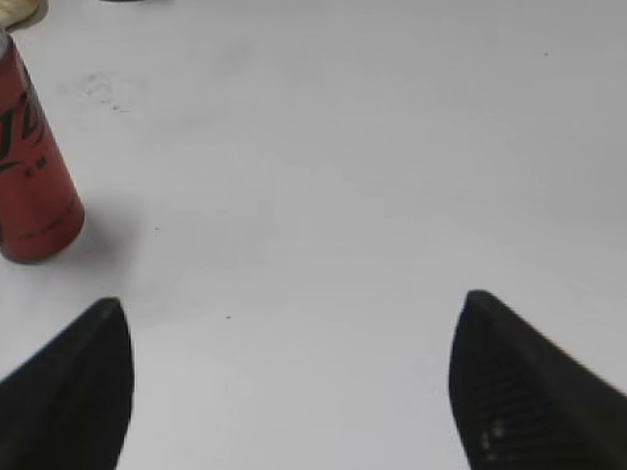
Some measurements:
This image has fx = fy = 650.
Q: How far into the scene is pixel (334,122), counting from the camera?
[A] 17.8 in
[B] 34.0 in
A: A
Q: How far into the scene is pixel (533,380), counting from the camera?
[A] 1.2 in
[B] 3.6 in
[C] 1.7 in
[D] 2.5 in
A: B
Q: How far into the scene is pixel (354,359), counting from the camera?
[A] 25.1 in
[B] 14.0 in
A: B
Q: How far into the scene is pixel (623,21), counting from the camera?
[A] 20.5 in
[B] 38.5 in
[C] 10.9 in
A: A
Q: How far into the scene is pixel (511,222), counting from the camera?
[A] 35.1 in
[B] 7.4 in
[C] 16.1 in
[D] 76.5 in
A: C
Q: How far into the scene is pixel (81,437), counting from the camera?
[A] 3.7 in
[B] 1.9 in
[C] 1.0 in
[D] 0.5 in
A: A
